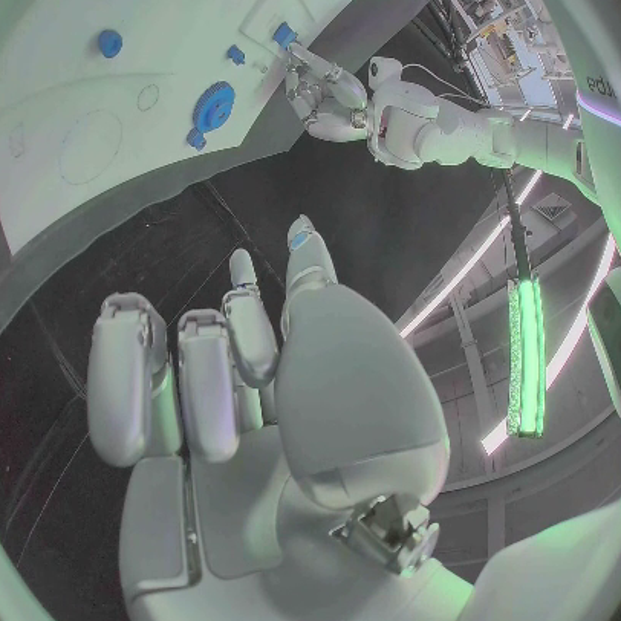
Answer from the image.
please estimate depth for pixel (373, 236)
Approximately 111.1 cm
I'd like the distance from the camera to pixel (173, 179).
Approximately 25.5 cm
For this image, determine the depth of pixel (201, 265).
Approximately 76.6 cm
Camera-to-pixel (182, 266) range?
Approximately 70.6 cm
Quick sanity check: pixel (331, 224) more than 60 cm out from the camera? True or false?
True
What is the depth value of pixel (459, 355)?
Approximately 234.0 cm
